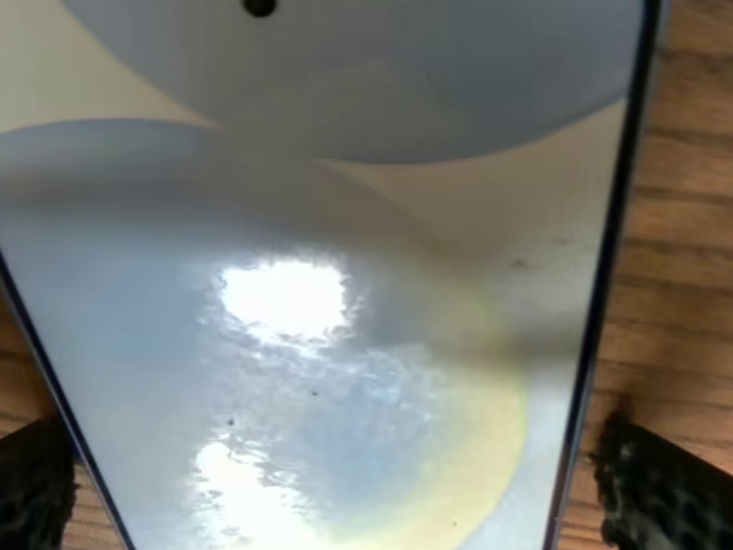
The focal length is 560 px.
Operator: How far into the scene is the phone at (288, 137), counting from the camera? Answer in meters. No need to be exact. Number only.
Robot: 0.06
Operator: Which way and how far, horizontally and vertically, to line the fingers up with the phone? Answer in meters. No need to be exact. Number only. Positive means right and up.
Robot: [0.00, 0.06]
